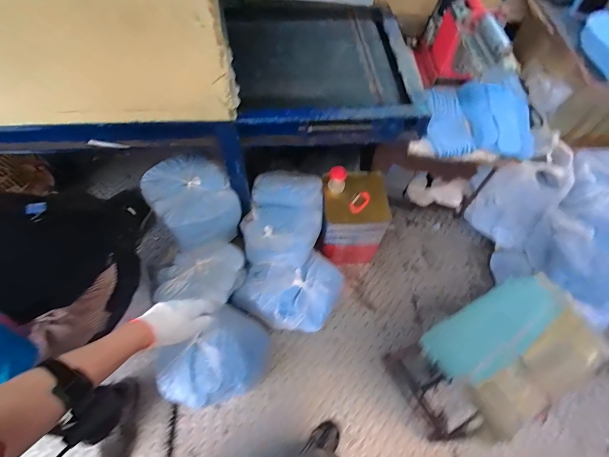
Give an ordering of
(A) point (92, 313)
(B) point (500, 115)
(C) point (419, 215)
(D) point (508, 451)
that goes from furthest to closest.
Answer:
(C) point (419, 215) > (D) point (508, 451) > (B) point (500, 115) > (A) point (92, 313)

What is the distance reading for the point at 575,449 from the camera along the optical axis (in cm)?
114.7

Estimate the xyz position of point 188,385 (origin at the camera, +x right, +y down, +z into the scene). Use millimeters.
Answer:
(-357, 483, 1032)

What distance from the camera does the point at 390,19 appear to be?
1.176 metres

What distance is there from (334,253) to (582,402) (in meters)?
1.044

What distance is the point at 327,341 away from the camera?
4.259ft

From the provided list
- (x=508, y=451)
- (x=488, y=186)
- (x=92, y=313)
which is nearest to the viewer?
(x=92, y=313)

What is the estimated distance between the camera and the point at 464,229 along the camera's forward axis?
1556mm

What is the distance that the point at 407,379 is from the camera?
1.223 metres

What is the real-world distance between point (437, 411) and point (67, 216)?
1264mm

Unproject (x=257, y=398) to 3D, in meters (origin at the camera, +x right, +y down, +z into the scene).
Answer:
(-0.166, 0.598, 1.177)

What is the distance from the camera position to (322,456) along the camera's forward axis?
1030 millimetres

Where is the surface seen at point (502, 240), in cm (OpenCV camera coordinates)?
(82.1, 5.0, 138.9)

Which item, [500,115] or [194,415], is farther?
[194,415]

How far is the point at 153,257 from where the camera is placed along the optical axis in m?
1.370

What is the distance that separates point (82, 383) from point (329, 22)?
1.237 m

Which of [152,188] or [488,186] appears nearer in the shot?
[152,188]

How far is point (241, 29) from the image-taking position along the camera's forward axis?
108.2cm

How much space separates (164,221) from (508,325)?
1005 mm

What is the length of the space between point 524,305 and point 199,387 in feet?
3.065

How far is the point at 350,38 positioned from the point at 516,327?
99.4 centimetres

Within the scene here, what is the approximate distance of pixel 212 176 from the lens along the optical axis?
1117mm

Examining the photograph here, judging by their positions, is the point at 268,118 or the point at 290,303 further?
the point at 290,303
